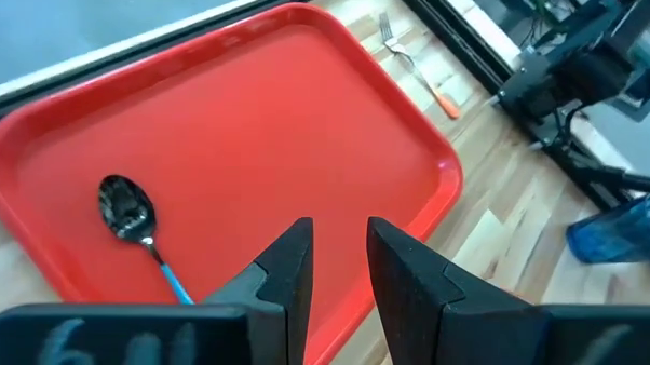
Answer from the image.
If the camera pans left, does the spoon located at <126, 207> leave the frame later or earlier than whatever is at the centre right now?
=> later
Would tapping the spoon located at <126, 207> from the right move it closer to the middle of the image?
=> no
